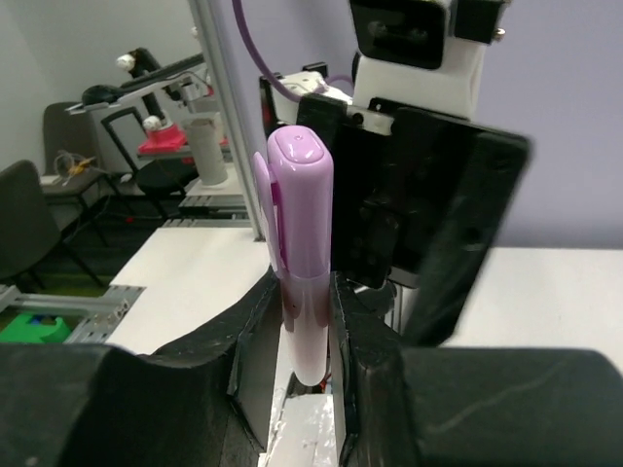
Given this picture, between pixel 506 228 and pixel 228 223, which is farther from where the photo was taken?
pixel 228 223

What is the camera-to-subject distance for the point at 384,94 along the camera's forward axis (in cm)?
18.5

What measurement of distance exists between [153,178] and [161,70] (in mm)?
922

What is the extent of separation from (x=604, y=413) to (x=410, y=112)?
0.161 metres

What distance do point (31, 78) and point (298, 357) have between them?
284.6 centimetres

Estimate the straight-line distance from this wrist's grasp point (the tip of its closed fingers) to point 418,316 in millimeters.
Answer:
50

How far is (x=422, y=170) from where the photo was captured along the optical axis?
0.183m

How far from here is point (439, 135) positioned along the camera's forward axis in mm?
174

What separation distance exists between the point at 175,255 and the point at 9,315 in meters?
0.340

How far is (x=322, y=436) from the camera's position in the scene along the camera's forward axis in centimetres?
49.7

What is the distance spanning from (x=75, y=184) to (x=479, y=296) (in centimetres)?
233.2

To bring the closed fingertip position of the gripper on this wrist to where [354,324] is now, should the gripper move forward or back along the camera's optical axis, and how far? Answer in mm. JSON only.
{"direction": "back", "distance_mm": 58}

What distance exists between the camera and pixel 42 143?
2.344 meters

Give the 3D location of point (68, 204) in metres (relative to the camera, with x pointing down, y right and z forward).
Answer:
(-0.166, -1.610, 2.422)

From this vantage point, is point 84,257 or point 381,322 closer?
point 381,322

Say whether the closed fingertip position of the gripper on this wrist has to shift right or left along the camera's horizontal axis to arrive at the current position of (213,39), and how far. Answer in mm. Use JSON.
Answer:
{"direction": "left", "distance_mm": 170}

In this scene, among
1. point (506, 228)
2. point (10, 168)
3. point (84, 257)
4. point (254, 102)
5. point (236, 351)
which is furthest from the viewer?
point (84, 257)

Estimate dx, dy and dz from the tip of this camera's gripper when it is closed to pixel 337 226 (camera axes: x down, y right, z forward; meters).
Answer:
(-0.022, 0.015, 0.064)

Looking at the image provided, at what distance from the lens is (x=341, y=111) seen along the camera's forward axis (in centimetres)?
17.8

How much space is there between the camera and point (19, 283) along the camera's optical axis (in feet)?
6.008

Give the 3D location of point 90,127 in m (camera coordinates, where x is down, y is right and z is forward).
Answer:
(-0.622, -1.392, 2.289)

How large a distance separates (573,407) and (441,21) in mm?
160

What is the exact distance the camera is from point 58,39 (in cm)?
214.2

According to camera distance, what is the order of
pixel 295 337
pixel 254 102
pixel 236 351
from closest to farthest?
pixel 236 351 → pixel 295 337 → pixel 254 102

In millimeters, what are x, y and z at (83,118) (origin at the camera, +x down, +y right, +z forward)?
(-678, -1426, 2276)

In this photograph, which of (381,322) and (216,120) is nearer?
(381,322)

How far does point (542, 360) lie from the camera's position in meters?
0.034
